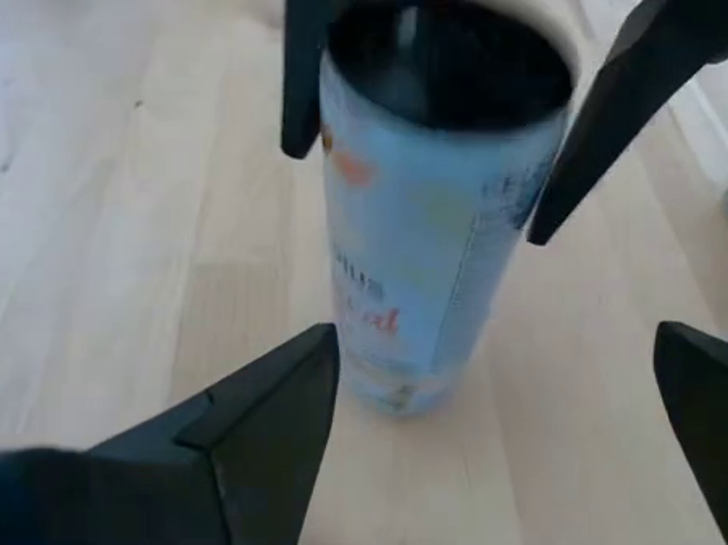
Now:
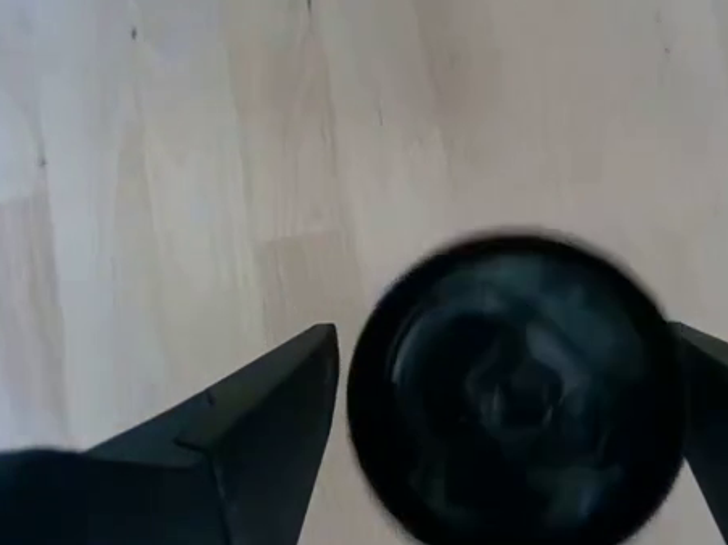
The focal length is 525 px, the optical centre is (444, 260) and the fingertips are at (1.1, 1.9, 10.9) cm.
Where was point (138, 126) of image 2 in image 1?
[113, 160]
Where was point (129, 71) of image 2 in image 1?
[121, 127]
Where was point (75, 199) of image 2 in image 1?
[23, 200]
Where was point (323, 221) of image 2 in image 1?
[264, 257]
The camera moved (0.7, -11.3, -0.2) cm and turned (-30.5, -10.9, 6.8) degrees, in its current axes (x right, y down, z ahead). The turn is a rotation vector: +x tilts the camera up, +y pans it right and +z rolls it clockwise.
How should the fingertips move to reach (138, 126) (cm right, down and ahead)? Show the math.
Match in image 1: (113, 160)
Lens distortion: small
With the camera's turn undone = (113, 160) rotated by (30.5, 10.9, -6.8) degrees = (149, -119)
Parallax in y = -119 − 126 = -245 px
Pixels from centre = -119 − 260 = -379 px
Depth = (focal length × move down − pixels from centre × move ahead) / parallax = (525 × (-11.3) − (-379) × (-0.2)) / (-245) = (-5932.5 − 75.8) / (-245) = -6008.3 / (-245) = 24.5 cm
Right of the camera ≈ -14.5 cm
Down from the camera ≈ -6.3 cm
Offset = (right, down, depth) − fingertips = (-14.5, -6.3, 24.5) − (1.1, 1.9, 10.9) = (-15.6, -8.2, 13.6) cm
Would the fingertips close on that exact spot? no
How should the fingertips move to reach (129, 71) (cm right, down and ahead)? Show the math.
Match in image 1: (121, 127)
Lens distortion: small
With the camera's turn undone = (121, 127) rotated by (30.5, 10.9, -6.8) degrees = (140, -168)
Parallax in y = -168 − 71 = -239 px
Pixels from centre = -168 − 260 = -428 px
Depth = (focal length × move down − pixels from centre × move ahead) / parallax = (525 × (-11.3) − (-428) × (-0.2)) / (-239) = (-5932.5 − 85.6) / (-239) = -6018.1 / (-239) = 25.2 cm
Right of the camera ≈ -15.3 cm
Down from the camera ≈ -9.2 cm
Offset = (right, down, depth) − fingertips = (-15.3, -9.2, 25.2) − (1.1, 1.9, 10.9) = (-16.4, -11.1, 14.3) cm
Would the fingertips close on that exact spot? no
